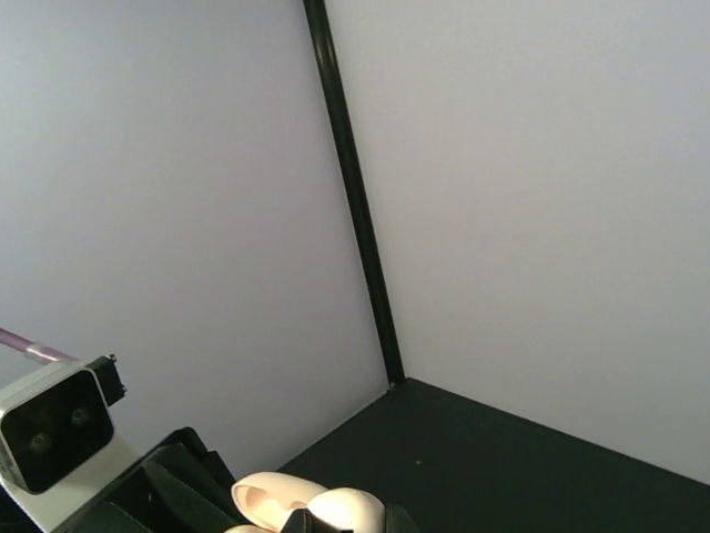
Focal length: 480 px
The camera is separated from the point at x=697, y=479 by 65.8 cm.
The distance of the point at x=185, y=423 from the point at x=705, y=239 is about 78.0 cm.
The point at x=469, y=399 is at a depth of 93.8 cm.
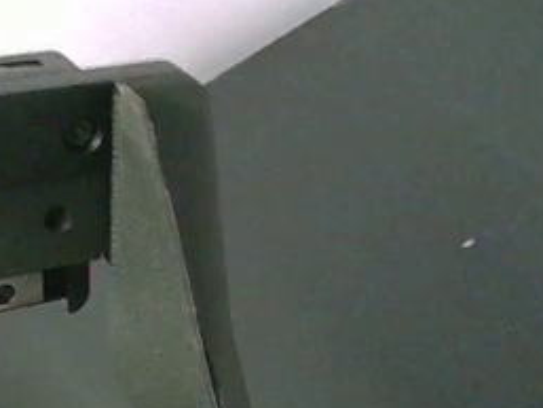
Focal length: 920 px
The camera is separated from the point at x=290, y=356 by 56.8 cm.
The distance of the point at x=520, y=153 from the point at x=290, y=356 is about 21.0 cm.
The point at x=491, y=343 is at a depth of 54.3 cm.
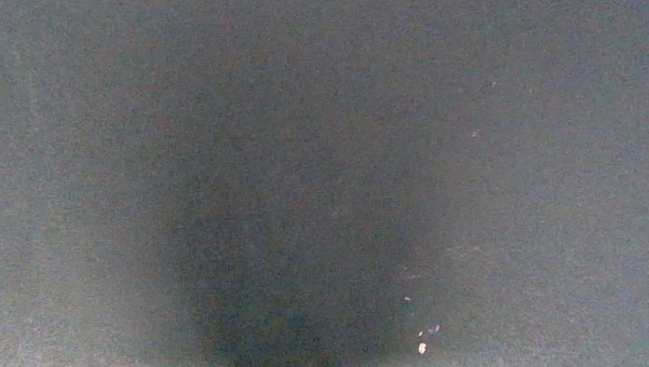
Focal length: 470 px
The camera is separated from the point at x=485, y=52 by 10.8 cm.
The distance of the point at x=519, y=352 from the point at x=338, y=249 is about 5.1 cm.
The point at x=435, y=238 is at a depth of 11.0 cm.
